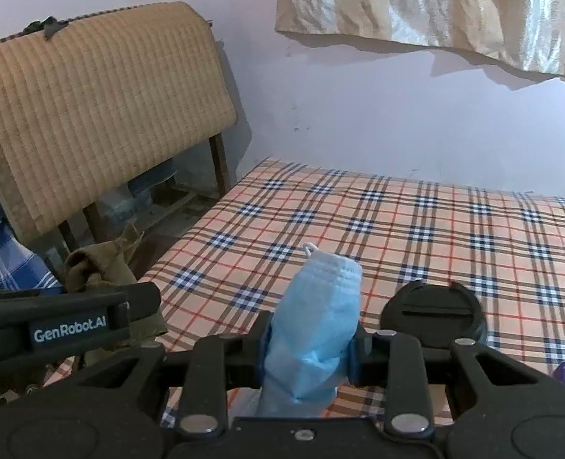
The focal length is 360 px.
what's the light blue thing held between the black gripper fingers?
a folded face mask
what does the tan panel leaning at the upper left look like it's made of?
woven straw or cane
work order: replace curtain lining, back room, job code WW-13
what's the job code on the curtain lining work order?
the job code is WW-13.
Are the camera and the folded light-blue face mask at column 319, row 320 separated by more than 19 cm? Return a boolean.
False
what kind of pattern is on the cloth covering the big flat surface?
a plaid check pattern
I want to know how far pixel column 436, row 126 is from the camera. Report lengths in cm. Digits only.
96.9
